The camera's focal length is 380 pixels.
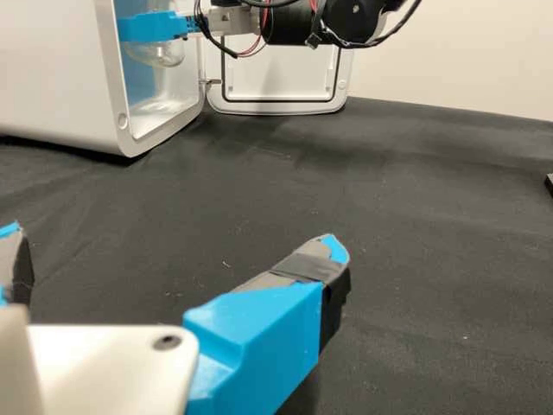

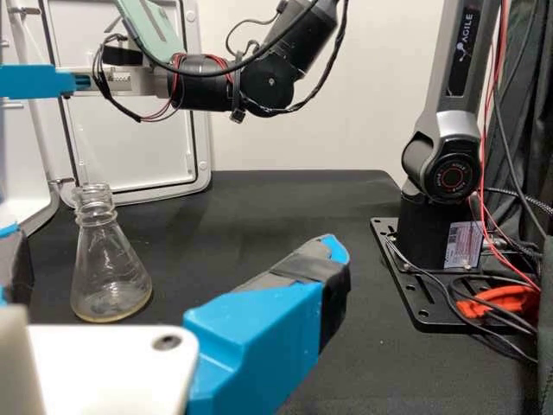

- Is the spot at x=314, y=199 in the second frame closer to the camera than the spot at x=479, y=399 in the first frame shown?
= nope
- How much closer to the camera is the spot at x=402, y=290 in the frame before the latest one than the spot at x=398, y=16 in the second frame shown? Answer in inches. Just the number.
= 19.3
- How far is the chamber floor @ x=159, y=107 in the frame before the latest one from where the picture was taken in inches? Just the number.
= 23.0
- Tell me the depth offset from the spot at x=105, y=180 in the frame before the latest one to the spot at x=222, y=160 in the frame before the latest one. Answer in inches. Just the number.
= 3.1
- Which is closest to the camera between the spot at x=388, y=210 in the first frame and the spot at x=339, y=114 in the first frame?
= spot at x=388, y=210 in the first frame
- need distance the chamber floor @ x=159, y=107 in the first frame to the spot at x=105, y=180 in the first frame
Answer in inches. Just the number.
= 7.8
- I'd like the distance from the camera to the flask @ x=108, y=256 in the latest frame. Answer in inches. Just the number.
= 14.7
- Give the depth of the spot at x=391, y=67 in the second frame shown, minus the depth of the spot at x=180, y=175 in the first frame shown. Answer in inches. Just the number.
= 14.9
